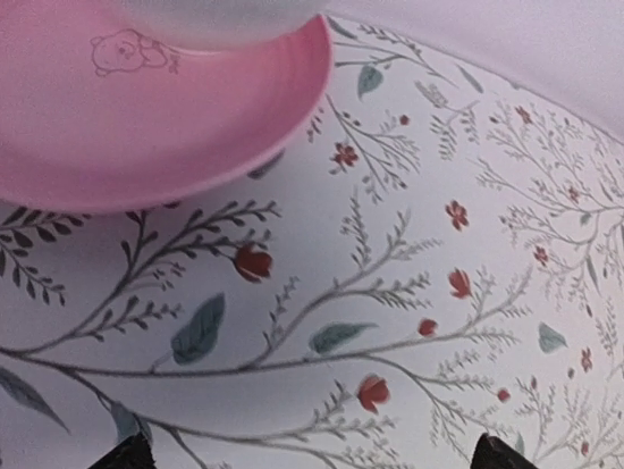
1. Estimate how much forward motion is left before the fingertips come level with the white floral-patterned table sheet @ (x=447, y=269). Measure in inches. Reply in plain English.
The remaining forward travel before the fingers are even with the white floral-patterned table sheet @ (x=447, y=269) is 4.2 inches.
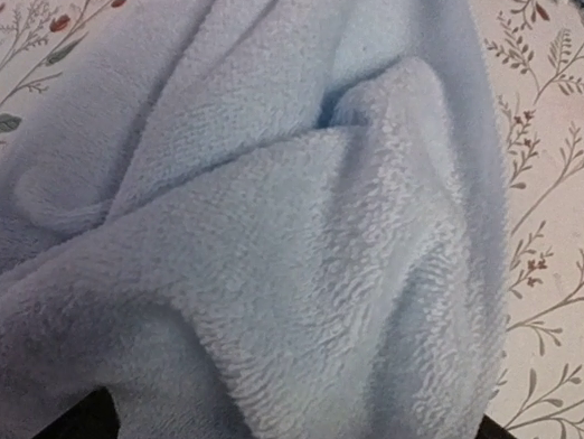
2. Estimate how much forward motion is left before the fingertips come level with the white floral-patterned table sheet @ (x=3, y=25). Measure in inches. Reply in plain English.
The remaining forward travel before the fingers are even with the white floral-patterned table sheet @ (x=3, y=25) is 4.5 inches.
